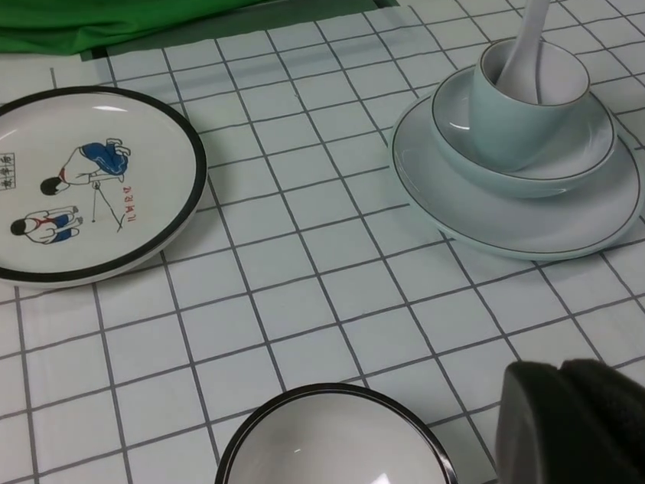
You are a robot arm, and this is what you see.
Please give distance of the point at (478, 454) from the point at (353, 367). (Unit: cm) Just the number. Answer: 8.5
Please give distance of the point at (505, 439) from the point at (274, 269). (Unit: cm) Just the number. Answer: 35.3
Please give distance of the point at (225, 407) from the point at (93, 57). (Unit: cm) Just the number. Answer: 35.6
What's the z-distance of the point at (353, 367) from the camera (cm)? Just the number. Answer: 42.0
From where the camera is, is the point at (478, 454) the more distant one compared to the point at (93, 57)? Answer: no
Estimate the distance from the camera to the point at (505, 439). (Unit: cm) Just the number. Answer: 11.7
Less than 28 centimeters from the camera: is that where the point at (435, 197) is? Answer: no
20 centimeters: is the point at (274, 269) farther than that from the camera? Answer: yes
